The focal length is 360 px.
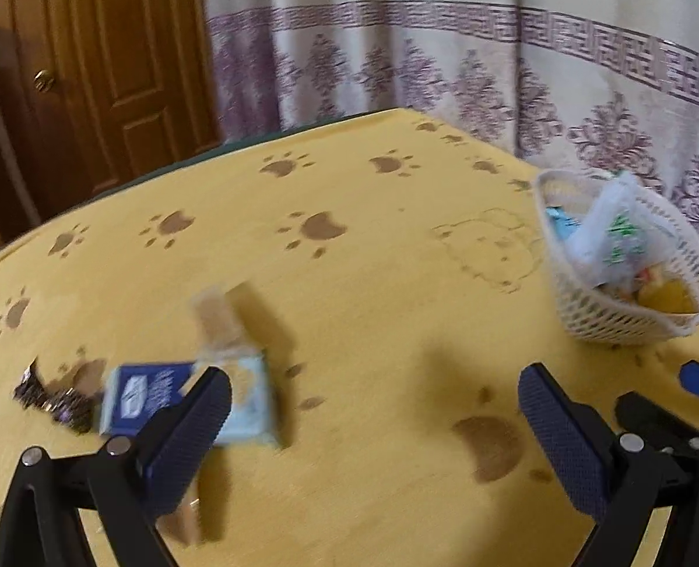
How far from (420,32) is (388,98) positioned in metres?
0.159

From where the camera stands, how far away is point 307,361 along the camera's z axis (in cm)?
23.3

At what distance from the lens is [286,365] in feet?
0.759

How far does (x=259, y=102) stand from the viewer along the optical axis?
31.17 inches

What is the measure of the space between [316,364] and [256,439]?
66mm

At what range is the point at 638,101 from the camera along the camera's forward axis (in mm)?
216

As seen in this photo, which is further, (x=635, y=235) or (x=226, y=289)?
(x=226, y=289)

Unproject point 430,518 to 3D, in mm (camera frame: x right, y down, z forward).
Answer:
(40, 125, 157)

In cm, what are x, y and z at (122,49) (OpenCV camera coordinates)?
(-73.9, -71.9, 77.9)

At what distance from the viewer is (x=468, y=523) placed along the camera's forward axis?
0.152 meters

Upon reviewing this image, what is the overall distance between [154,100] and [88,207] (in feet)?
2.613

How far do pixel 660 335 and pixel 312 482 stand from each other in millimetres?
238

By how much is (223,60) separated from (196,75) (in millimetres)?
286

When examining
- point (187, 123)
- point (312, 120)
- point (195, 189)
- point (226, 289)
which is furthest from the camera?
point (187, 123)

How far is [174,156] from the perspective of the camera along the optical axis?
110.1cm

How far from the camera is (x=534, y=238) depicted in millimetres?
310

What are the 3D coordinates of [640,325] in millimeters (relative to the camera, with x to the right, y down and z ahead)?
(182, 30, 171)

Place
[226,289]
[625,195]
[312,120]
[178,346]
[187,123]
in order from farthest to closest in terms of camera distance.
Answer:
[187,123] → [312,120] → [226,289] → [178,346] → [625,195]

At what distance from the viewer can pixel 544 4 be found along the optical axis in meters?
0.267

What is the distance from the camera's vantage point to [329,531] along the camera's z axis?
0.510 feet

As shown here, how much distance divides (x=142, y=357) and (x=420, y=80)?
0.560m

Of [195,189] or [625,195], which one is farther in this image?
[195,189]

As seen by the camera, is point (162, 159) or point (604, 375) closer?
point (604, 375)
